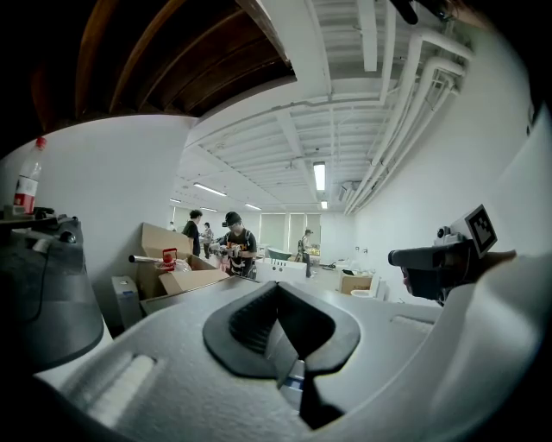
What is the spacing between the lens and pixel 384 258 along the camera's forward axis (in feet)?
7.08

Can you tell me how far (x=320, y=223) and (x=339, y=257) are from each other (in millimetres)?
1553

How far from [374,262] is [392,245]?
3.086 feet

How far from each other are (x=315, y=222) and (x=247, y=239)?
12.655 feet

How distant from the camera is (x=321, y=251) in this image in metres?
4.88

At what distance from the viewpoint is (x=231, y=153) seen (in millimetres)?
2327

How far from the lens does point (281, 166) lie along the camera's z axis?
9.108 feet

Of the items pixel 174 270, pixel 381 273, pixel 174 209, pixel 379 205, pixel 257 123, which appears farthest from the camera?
pixel 174 209

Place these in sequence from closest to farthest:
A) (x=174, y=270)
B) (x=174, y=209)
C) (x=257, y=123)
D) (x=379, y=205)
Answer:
(x=174, y=270)
(x=257, y=123)
(x=379, y=205)
(x=174, y=209)

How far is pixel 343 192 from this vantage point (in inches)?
129.24

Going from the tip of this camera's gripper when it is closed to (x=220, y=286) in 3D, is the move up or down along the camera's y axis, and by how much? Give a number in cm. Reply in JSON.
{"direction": "down", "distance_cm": 31.8}

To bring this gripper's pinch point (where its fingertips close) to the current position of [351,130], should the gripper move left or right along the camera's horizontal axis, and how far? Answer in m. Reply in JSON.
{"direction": "right", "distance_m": 1.082}

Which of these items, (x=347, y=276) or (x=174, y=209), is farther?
(x=174, y=209)

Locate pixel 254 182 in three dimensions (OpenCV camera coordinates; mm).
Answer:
(-619, -1087, 3777)

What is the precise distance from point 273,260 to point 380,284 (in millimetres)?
2812

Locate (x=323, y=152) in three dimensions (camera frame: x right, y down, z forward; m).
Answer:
(0.873, -1.213, 2.144)

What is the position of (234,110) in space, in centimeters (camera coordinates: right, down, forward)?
(-43.2, -115.2, 112.2)

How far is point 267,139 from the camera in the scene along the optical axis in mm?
1937

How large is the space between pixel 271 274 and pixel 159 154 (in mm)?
3541

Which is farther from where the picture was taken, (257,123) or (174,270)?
(257,123)

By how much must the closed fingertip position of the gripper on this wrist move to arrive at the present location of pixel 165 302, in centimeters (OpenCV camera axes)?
(-43.8, 27.5, 26.0)

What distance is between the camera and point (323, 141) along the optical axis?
184.2cm

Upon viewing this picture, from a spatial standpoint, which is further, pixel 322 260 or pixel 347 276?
pixel 322 260

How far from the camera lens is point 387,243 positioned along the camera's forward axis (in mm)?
2090

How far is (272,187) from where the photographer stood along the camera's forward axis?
4135mm

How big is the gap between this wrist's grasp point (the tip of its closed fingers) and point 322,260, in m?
5.34

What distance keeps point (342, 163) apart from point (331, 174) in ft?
1.31
